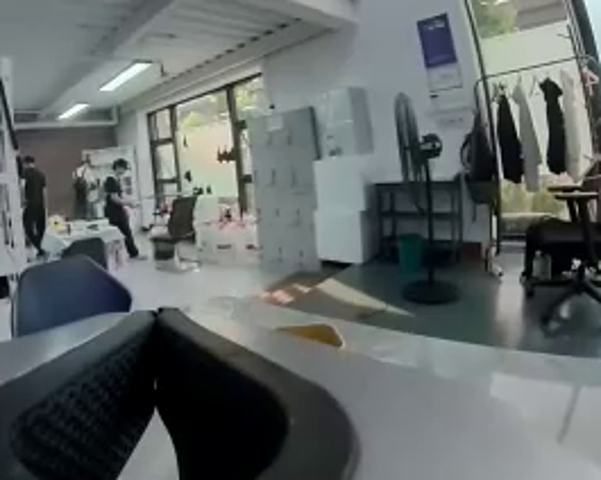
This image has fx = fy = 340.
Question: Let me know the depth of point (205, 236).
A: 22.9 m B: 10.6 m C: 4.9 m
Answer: C

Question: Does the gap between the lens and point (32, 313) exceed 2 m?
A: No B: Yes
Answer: A

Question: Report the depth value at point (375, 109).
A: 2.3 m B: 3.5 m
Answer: B

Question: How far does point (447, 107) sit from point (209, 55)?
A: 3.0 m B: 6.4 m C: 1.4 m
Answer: A

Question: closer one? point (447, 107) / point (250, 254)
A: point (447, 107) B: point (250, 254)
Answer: A

